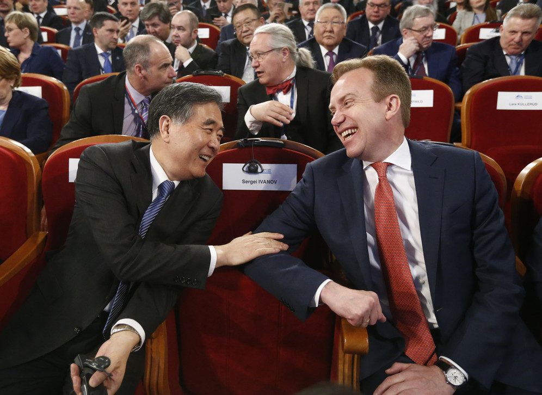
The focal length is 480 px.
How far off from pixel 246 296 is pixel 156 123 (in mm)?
635

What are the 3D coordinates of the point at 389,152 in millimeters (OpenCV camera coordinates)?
(374, -142, 1508)

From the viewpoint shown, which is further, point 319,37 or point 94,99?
point 319,37

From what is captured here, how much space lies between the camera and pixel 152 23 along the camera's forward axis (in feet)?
15.4

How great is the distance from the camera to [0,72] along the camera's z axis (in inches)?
102

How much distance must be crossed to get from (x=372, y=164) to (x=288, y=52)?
150 cm

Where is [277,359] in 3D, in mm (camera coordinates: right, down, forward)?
(22, 528, 1558)

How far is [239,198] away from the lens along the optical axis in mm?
1751

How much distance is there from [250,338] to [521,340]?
0.81 metres

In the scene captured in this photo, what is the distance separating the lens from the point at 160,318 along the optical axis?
53.9 inches

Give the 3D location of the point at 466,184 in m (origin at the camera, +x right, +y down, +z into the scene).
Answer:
(0.58, -0.04, 1.40)

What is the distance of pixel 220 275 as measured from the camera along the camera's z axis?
1520 mm

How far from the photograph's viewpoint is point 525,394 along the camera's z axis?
133 cm

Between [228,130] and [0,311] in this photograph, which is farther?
[228,130]

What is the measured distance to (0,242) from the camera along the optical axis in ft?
5.91

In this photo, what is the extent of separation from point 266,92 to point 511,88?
4.37 ft

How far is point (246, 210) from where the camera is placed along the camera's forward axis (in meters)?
1.76

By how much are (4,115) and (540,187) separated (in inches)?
110

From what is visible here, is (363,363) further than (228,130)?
No

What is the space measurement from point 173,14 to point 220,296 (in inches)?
258

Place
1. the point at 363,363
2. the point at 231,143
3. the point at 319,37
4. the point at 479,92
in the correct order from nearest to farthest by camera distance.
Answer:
the point at 363,363 → the point at 231,143 → the point at 479,92 → the point at 319,37

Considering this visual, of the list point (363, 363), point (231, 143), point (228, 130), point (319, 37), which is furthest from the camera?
point (319, 37)

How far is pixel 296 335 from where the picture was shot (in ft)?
5.07
